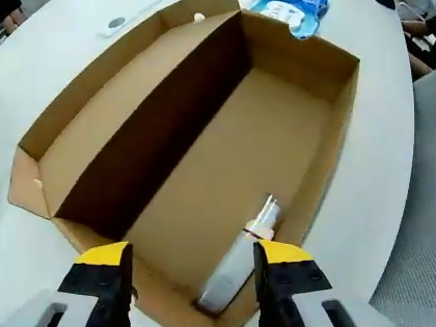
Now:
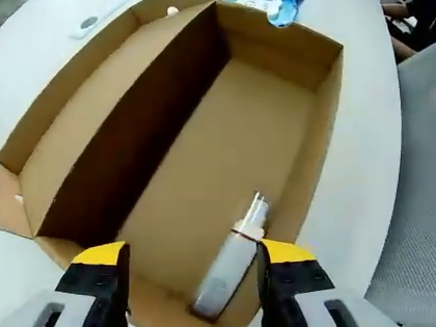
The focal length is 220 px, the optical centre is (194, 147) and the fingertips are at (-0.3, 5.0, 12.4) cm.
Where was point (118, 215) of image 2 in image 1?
[134, 208]
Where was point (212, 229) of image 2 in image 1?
[225, 227]
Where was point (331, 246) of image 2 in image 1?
[338, 252]
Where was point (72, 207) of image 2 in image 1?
[89, 196]
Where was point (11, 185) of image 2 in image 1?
[31, 169]
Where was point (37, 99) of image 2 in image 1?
[64, 90]
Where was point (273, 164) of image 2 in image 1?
[287, 170]
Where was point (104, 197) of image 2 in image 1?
[122, 189]
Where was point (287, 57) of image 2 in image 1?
[306, 69]
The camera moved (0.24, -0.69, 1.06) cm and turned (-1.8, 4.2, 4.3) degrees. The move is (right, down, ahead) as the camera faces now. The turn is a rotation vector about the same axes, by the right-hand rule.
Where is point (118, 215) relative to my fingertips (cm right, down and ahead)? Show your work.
Same point in image 1: (134, 208)
Lens distortion: small
Corrected for the turn = (134, 208) rotated by (1.8, -4.2, -4.3) degrees = (122, 207)
Shift in y = 207 - 215 = -8 px, too small to triangulate
Estimated depth ≈ 20.9 cm
Right of the camera ≈ -7.8 cm
Down from the camera ≈ 7.0 cm
Offset = (right, down, depth) - fingertips = (-7.8, 7.0, 20.9) - (-0.3, 5.0, 12.4) = (-7.5, 2.0, 8.5) cm
Is that point where the fingertips would close? no
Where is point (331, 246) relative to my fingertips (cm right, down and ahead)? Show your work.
Same point in image 1: (338, 252)
Lens distortion: too large to triangulate
Estimated depth ≈ 18.3 cm
Right of the camera ≈ 14.6 cm
Down from the camera ≈ 10.5 cm
Offset = (right, down, depth) - fingertips = (14.6, 10.5, 18.3) - (-0.3, 5.0, 12.4) = (14.9, 5.5, 5.9) cm
Is that point where the fingertips would close? no
